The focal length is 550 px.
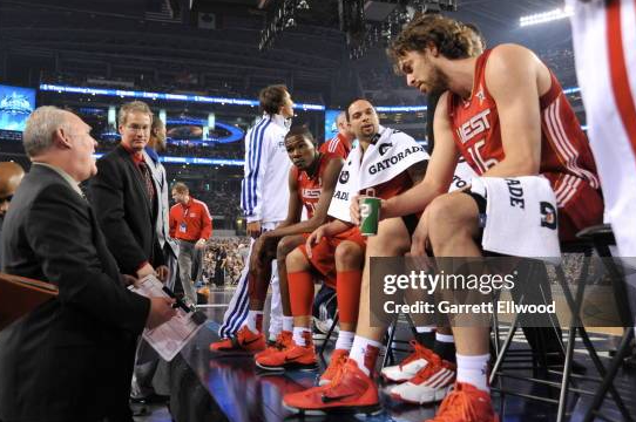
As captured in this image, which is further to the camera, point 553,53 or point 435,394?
point 553,53

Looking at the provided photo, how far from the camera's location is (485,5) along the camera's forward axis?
2271cm

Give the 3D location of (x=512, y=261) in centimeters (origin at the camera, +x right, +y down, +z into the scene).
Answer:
(62, 16, 176)

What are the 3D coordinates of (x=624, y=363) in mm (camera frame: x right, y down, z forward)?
(1659, 828, 2997)

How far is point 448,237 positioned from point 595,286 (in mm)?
1662

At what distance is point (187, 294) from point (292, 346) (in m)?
4.32

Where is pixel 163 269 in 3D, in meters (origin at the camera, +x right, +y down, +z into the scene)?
(-0.89, 0.34, 3.14)

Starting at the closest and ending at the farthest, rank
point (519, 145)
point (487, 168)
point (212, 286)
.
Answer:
point (519, 145) → point (487, 168) → point (212, 286)

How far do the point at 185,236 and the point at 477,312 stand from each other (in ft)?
23.6

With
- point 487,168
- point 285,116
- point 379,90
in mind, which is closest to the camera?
point 487,168

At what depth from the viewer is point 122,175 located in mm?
2829

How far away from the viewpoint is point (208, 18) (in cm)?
941

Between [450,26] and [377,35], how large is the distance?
705 cm

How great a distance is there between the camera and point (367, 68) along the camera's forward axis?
28.6 meters

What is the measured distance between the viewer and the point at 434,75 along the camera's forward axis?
197 cm

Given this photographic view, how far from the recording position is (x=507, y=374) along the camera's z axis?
2.29 meters

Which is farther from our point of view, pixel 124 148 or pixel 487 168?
pixel 124 148

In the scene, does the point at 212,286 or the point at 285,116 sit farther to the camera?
the point at 212,286

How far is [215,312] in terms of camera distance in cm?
686

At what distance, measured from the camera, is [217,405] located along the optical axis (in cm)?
224

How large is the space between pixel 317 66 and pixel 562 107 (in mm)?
25950

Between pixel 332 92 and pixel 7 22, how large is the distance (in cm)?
1465

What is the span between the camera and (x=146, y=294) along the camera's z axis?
73.9 inches
